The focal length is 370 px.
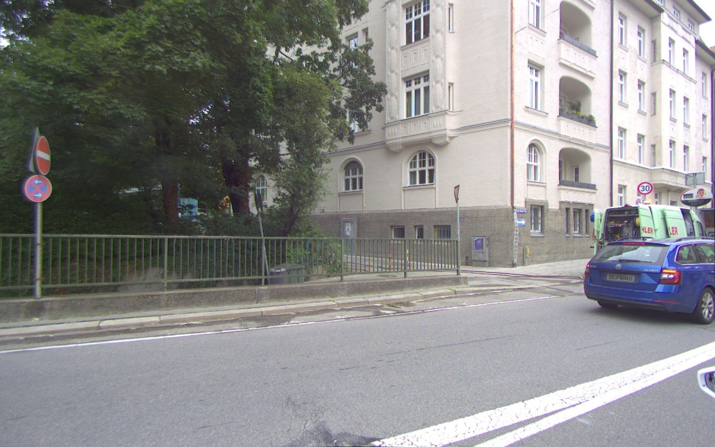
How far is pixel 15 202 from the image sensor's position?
413 inches

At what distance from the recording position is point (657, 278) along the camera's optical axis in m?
6.07

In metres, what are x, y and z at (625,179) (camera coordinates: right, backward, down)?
(17.45, -24.17, -2.97)

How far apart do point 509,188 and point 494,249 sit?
2839 mm

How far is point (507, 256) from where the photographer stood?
1719cm

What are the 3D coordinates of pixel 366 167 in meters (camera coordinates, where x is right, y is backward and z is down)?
(0.38, -22.52, -3.46)

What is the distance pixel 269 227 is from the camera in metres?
16.1

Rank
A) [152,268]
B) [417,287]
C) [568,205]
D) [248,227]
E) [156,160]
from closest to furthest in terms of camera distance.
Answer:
[417,287], [156,160], [152,268], [248,227], [568,205]

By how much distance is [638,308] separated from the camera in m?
7.00

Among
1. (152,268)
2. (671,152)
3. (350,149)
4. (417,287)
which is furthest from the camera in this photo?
(671,152)

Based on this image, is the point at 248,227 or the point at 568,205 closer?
the point at 248,227

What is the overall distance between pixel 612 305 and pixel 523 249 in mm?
10724

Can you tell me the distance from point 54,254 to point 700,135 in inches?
1799

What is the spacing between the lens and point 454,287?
9.41 metres

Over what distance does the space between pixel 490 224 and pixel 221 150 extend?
40.6 ft

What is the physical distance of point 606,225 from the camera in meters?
14.2

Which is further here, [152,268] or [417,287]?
[152,268]

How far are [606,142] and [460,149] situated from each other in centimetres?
1105

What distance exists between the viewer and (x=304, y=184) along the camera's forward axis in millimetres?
13899

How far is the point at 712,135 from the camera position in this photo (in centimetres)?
3404

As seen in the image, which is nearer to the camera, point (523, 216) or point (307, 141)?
point (307, 141)

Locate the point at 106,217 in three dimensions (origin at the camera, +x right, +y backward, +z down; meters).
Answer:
(-7.95, -11.48, -0.25)

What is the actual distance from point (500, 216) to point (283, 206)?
10144 millimetres
